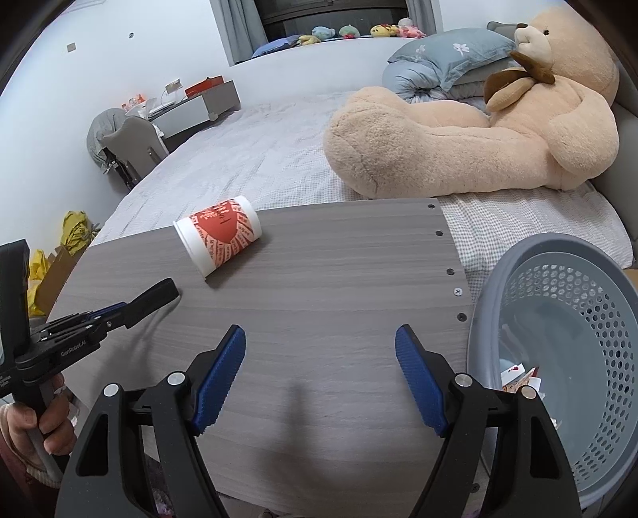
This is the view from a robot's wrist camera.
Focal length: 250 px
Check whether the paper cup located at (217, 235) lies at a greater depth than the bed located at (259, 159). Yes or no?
No.
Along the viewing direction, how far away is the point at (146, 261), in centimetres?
About 30.2 centimetres.
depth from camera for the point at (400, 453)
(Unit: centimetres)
About 11.8 centimetres.
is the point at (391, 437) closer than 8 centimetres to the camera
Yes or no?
No.
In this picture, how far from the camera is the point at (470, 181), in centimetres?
About 37.1 centimetres.
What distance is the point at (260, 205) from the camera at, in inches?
About 19.2 inches.
